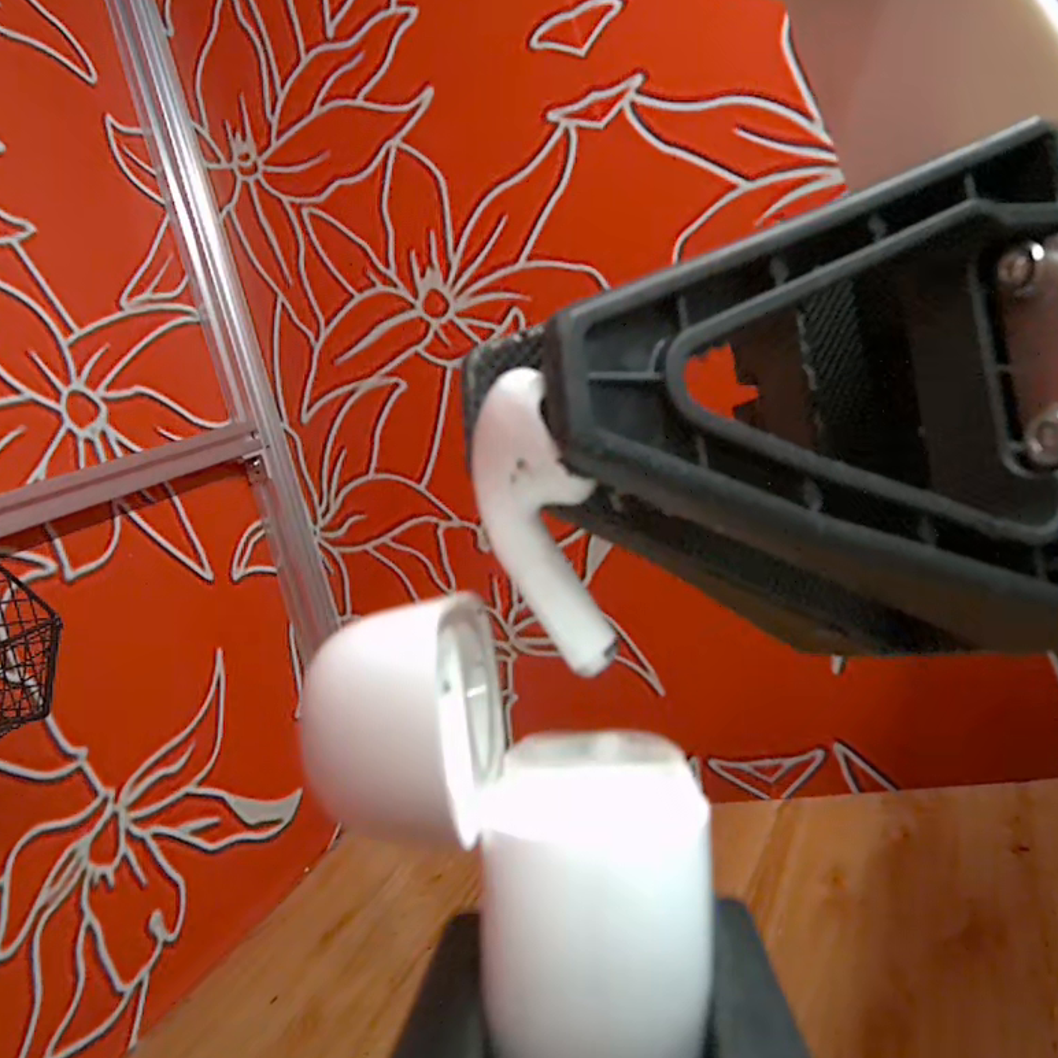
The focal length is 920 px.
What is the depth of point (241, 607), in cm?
91.6
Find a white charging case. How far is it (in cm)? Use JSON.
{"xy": [595, 1005], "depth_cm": 7.2}
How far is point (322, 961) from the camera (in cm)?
72.6
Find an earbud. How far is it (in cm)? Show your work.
Location: (526, 505)
Opposite edges: (512, 371), (566, 662)
Size in the image = sqrt((566 - 512)^2 + (662 - 371)^2) = 296 px
Physical size ≈ 3.2 cm
Depth = focal length * physical size / size in the image = 920 * 3.2 / 296 = 9.9 cm
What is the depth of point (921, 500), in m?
0.11
